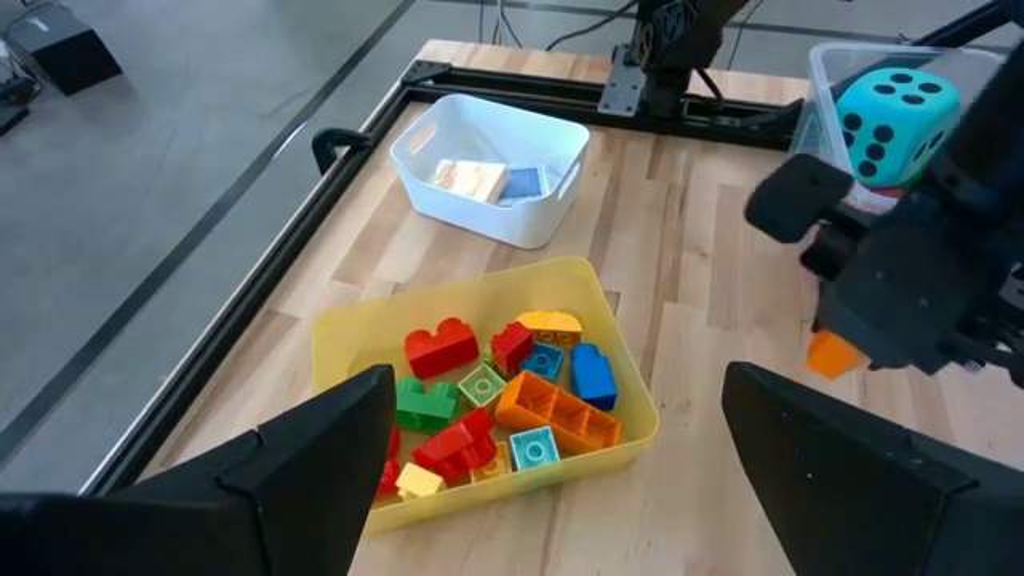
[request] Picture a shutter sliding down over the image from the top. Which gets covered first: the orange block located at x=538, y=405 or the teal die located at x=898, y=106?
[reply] The teal die
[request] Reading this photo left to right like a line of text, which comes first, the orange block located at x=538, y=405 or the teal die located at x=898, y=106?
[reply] The orange block
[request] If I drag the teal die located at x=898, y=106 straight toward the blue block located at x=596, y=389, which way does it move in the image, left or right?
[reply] Left
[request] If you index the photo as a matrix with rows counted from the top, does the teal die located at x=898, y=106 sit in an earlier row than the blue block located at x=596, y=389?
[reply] Yes
